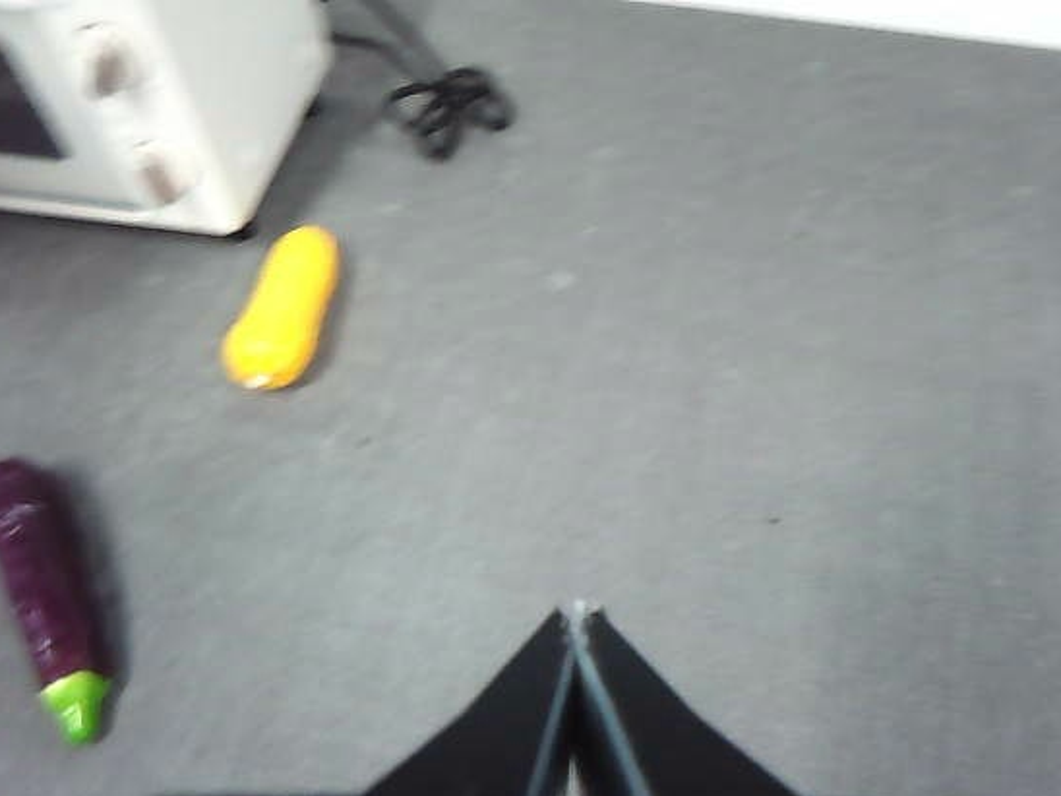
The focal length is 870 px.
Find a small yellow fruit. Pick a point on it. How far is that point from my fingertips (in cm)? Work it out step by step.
Where the fingertips would meet: at (582, 630), depth ~ 13.4 cm
Small yellow fruit: at (268, 347), depth ~ 51.8 cm
Ahead = object depth - fingertip depth = 51.8 - 13.4 = 38.4 cm
Right of the fingertips ~ -18.6 cm
Down from the fingertips ~ -9.4 cm
Total distance = sqrt(ahead**2 + right**2 + down**2) = sqrt(38.4**2 + (-18.6)**2 + (-9.4)**2) = 43.7 cm
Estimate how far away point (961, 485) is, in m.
0.516
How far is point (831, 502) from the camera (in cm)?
50.8
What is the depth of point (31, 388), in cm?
54.1
